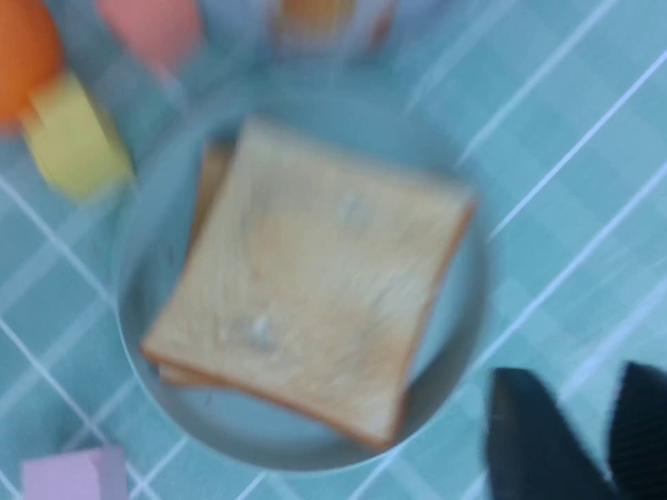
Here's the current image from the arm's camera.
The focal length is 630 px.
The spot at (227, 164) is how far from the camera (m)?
0.305 m.
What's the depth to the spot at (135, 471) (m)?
0.312 m.
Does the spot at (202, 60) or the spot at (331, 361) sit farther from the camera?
The spot at (202, 60).
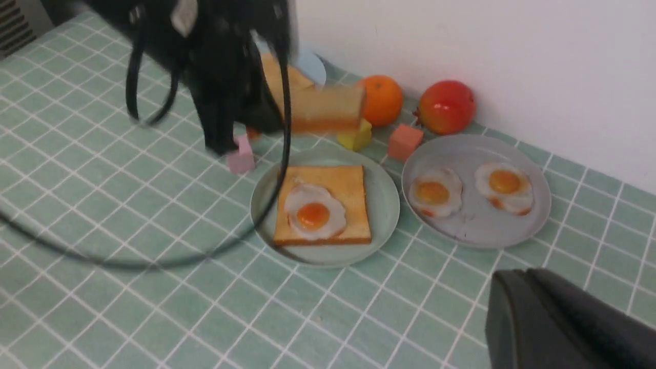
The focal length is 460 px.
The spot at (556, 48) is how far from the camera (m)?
0.555 m.
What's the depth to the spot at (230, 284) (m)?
0.532 m.
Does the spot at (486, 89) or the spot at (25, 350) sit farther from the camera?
The spot at (486, 89).
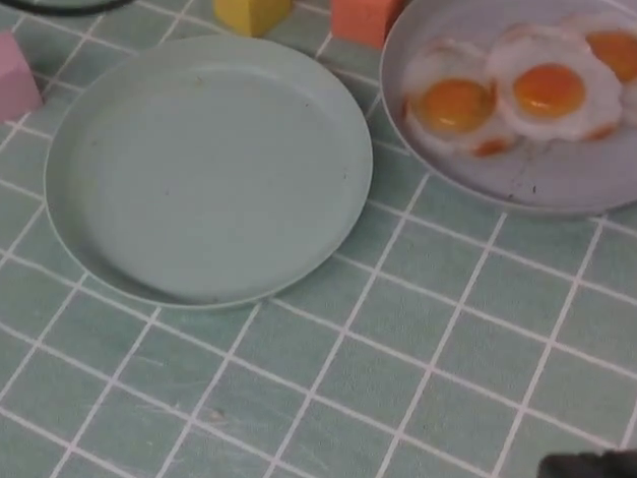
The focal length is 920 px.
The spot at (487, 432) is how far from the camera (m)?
0.456 m.
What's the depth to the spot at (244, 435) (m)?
0.455 m.
